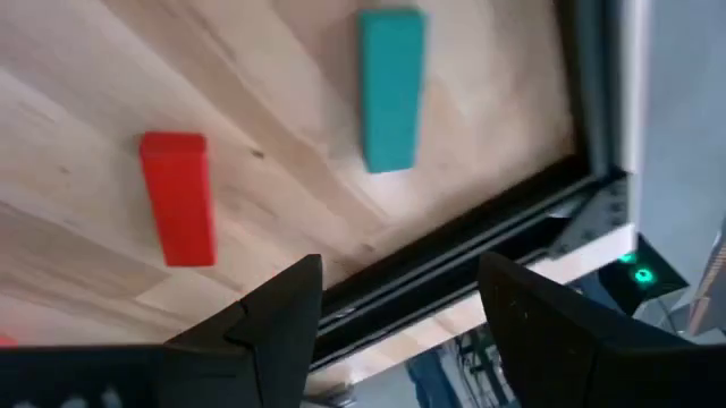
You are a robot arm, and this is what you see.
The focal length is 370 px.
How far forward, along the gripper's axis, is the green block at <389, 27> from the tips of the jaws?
52 millimetres
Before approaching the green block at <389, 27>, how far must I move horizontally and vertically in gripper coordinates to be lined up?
3 millimetres left; 69 millimetres up
